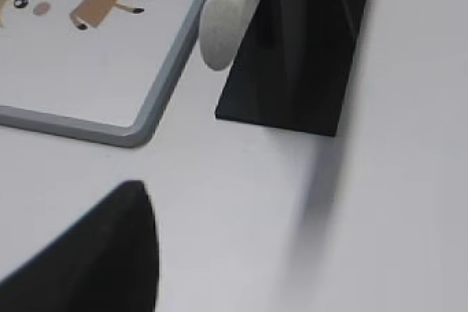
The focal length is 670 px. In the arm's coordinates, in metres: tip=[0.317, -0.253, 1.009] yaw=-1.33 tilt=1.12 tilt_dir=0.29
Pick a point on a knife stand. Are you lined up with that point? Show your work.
Knife stand: pixel (305, 19)
Where the gripper would land if lowered vertically: below the picture
Offset right in the picture: about -0.025 m
Offset up in the picture: about 0.246 m
Picture right, in the arm's axes = (cos(yaw), sin(yaw)) = (cos(-1.33), sin(-1.33)) = (0.238, -0.971)
Picture up, in the arm's axes = (-sin(yaw), cos(yaw)) = (0.971, 0.238)
Move = offset right * picture right + offset up * picture up = -0.025 * (0.238, -0.971) + 0.246 * (0.971, 0.238) = (0.233, 0.083) m
New position = tip + move = (0.317, -0.253) + (0.233, 0.083) = (0.550, -0.170) m
Length of the move = sqrt(0.233^2 + 0.083^2) = 0.247 m
Lined up (within 0.02 m)? 0.247 >= 0.02, so no
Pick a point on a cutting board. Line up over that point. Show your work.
Cutting board: pixel (187, 48)
Where the gripper would land if lowered vertically: below the picture
Offset right in the picture: about -0.113 m
Offset up in the picture: about 0.267 m
Picture right, in the arm's axes = (cos(yaw), sin(yaw)) = (cos(-1.33), sin(-1.33)) = (0.238, -0.971)
Picture up, in the arm's axes = (-sin(yaw), cos(yaw)) = (0.971, 0.238)
Move = offset right * picture right + offset up * picture up = -0.113 * (0.238, -0.971) + 0.267 * (0.971, 0.238) = (0.232, 0.173) m
New position = tip + move = (0.317, -0.253) + (0.232, 0.173) = (0.549, -0.080) m
Length of the move = sqrt(0.232^2 + 0.173^2) = 0.289 m
Lined up before moving (within 0.02 m)? 0.289 >= 0.02, so no
